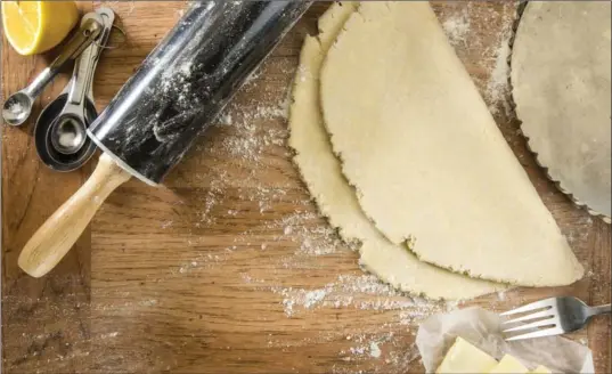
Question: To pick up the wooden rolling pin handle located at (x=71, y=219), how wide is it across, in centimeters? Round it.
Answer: roughly 2 cm

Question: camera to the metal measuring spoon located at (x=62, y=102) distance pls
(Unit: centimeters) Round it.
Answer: roughly 67 cm

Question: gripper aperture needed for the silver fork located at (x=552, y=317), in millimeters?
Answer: roughly 27 mm

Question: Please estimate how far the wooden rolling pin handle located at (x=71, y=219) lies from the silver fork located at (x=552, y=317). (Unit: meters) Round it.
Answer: roughly 0.36 m

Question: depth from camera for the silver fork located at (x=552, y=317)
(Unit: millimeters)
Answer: roughly 679 mm

